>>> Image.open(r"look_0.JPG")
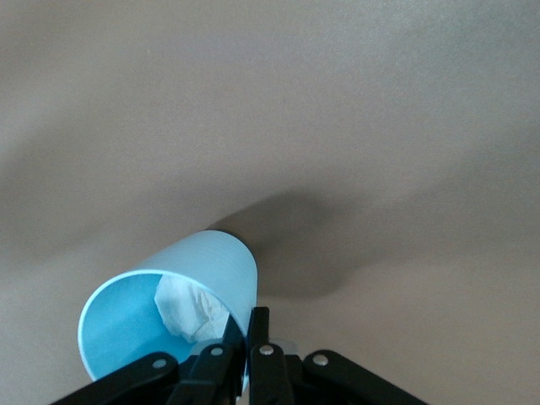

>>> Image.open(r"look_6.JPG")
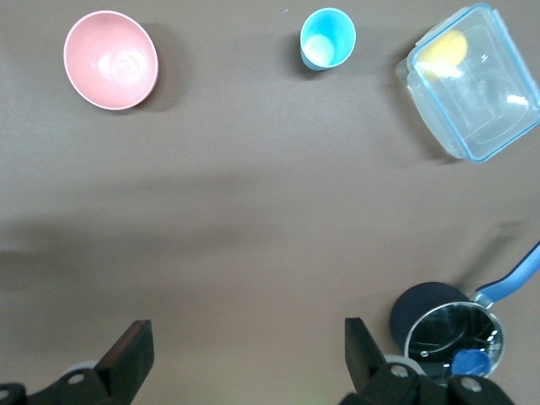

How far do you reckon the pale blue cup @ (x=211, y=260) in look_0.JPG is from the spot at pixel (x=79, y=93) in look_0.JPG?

14.2 centimetres

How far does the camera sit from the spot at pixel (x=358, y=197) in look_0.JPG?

19.6 centimetres

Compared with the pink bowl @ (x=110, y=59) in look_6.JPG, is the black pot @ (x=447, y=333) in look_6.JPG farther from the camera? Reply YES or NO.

YES

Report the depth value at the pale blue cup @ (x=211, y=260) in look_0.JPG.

16.0 centimetres

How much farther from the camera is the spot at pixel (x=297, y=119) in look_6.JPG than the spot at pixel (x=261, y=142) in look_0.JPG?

34.8 centimetres

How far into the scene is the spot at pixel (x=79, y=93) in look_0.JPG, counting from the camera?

20.6 centimetres

